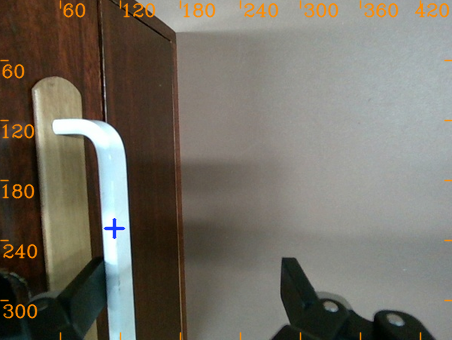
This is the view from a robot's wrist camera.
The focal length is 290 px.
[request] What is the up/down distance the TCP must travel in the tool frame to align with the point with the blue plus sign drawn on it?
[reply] Up 3.4 centimeters
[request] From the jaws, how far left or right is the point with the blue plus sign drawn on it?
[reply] Left 3.6 centimeters
